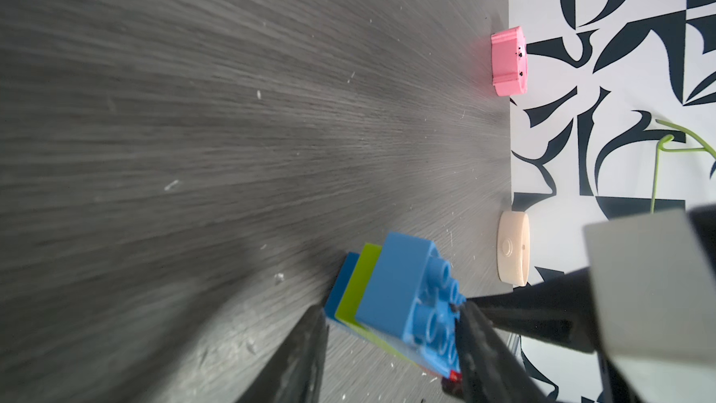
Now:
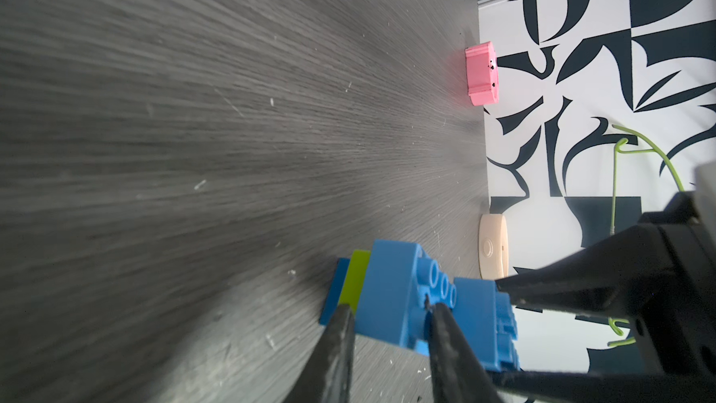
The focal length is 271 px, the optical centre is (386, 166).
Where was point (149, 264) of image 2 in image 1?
[110, 271]
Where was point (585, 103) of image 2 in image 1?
[626, 95]
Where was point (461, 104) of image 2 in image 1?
[483, 94]
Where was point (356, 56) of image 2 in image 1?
[362, 44]
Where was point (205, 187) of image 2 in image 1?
[177, 187]
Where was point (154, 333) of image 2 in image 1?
[116, 342]
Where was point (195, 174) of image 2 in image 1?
[166, 174]
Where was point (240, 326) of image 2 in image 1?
[218, 332]
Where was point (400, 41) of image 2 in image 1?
[415, 26]
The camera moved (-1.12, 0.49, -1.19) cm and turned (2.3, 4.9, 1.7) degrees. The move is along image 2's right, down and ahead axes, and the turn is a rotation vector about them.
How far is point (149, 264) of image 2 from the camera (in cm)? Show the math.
Same point in image 1: (110, 271)
Lens distortion: small
Corrected for the turn = (110, 271) rotated by (-2.3, -4.9, -1.7) degrees = (56, 305)
Shift in x = 56 - 149 = -93 px
Pixels from centre = 56 - 386 = -330 px
Depth = (focal length * move right - pixels from centre * move ahead) / shift = (271 * (-1.12) - (-330) * (-1.19)) / (-93) = (-303.52 - 392.7) / (-93) = -696.22 / (-93) = 7.5 cm
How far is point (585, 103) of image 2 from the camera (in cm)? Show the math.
Same point in image 1: (626, 95)
Lens distortion: small
Corrected for the turn = (626, 95) rotated by (-2.3, -4.9, -1.7) degrees = (584, 105)
Shift in y = 105 - 103 = 2 px, too small to triangulate
Estimated depth ≈ 59.8 cm
